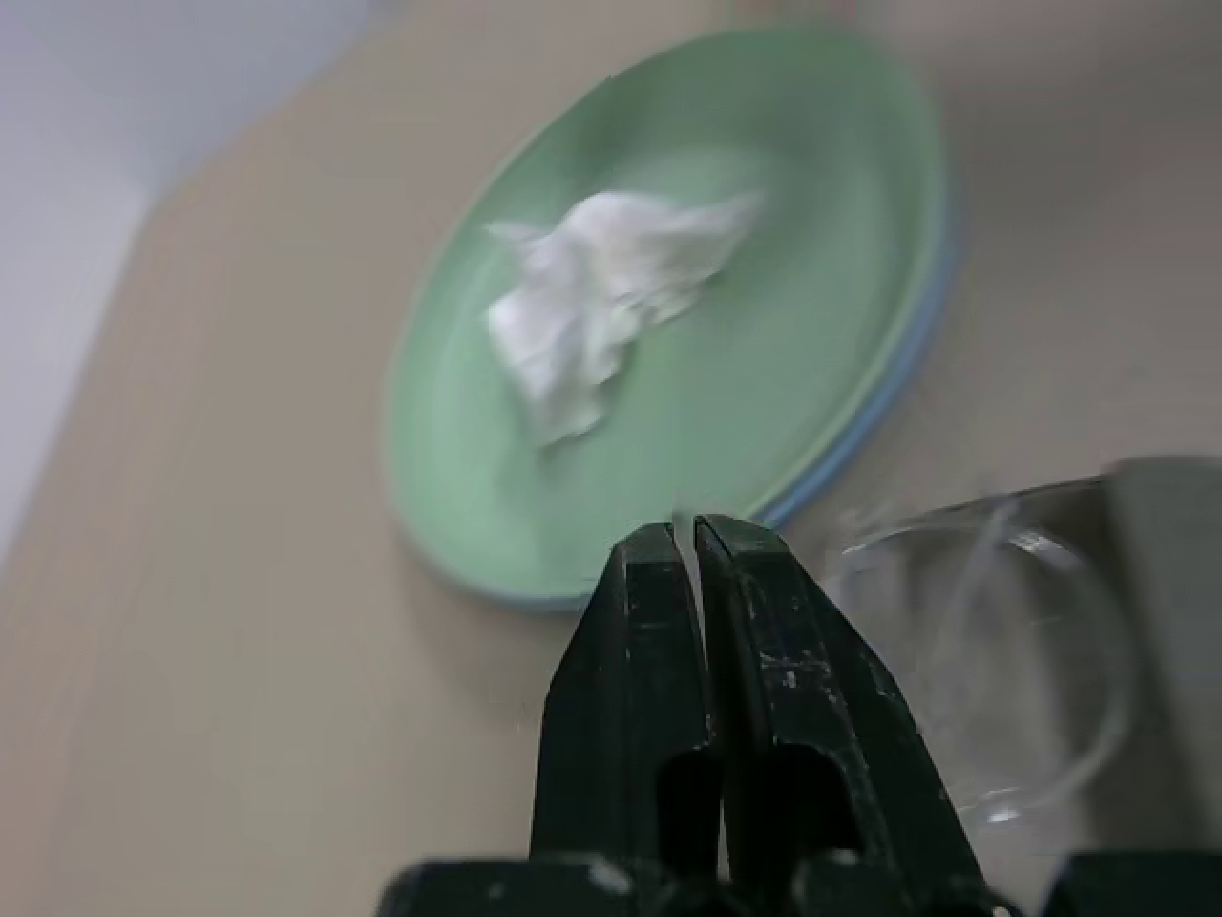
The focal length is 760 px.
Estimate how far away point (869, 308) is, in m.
0.187
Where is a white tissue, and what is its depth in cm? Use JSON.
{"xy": [625, 262], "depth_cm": 24.6}
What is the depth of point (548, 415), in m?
0.243
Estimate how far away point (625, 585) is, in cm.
7.9
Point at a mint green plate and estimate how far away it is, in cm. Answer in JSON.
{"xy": [749, 396], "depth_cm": 20.2}
